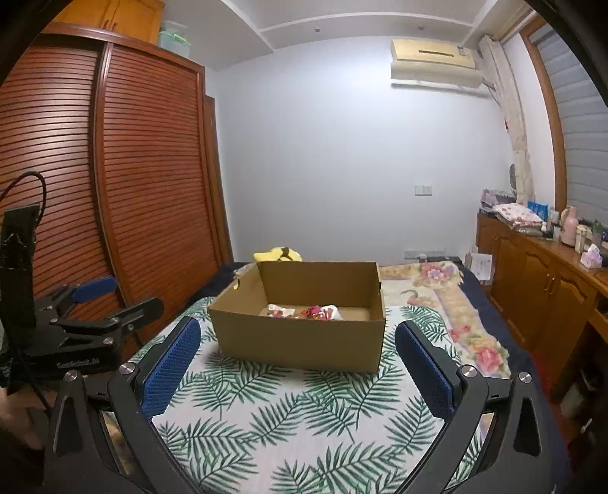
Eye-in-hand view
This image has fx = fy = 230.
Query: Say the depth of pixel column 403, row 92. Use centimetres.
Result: 159.0 cm
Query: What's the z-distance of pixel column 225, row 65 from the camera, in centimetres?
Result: 189.3 cm
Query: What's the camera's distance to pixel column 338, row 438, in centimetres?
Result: 24.7 cm
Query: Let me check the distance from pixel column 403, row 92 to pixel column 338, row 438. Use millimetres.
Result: 2348 mm
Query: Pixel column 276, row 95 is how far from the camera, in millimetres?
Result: 1903 mm
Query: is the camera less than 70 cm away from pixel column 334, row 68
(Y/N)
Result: N
